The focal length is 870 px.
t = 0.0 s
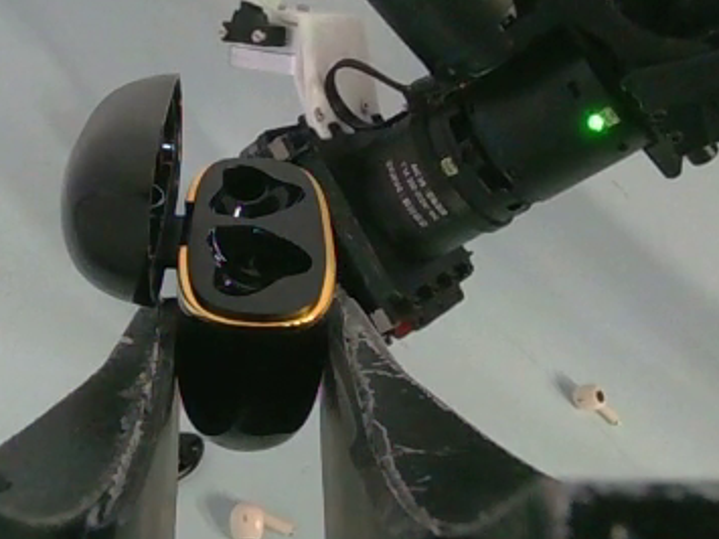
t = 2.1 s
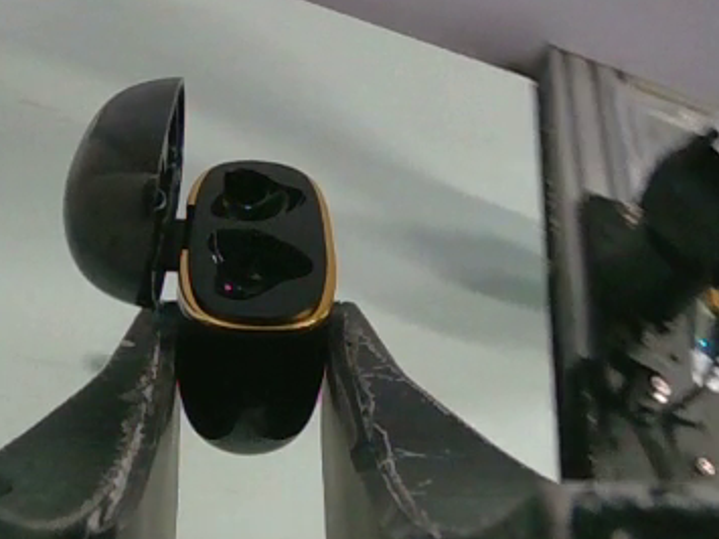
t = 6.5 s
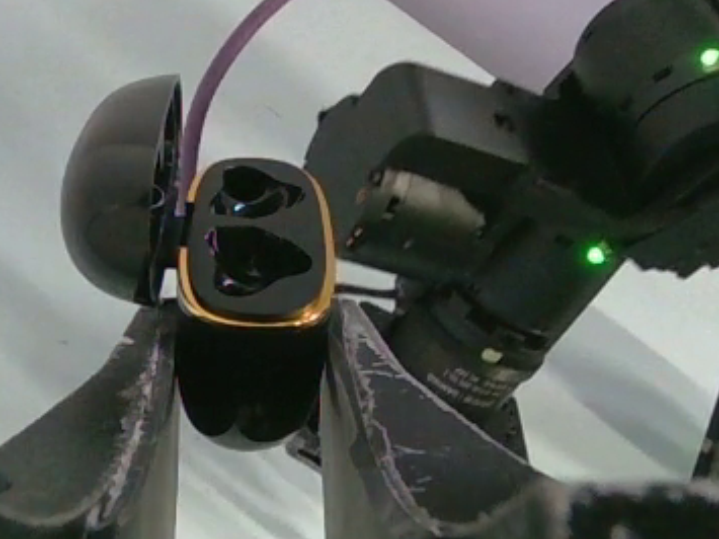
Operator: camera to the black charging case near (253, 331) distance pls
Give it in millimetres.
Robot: 121 mm
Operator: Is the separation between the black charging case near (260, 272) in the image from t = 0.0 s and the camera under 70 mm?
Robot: no
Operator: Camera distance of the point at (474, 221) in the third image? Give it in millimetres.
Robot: 296 mm
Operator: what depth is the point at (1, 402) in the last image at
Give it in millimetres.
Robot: 431 mm
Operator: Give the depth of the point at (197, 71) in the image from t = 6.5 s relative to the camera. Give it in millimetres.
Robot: 660 mm
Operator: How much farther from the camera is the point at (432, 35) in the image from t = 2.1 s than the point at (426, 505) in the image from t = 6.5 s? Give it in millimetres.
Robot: 798 mm
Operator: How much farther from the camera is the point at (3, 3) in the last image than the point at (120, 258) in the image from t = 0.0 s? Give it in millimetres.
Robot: 503 mm
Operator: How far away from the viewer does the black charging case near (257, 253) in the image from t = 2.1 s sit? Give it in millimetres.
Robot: 123 mm
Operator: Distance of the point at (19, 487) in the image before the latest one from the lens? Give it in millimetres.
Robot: 74 mm
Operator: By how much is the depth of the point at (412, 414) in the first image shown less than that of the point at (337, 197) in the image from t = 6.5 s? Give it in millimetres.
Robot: 188 mm
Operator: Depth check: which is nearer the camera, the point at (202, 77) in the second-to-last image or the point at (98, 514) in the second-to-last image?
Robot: the point at (98, 514) in the second-to-last image
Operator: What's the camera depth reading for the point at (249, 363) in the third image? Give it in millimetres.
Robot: 111 mm
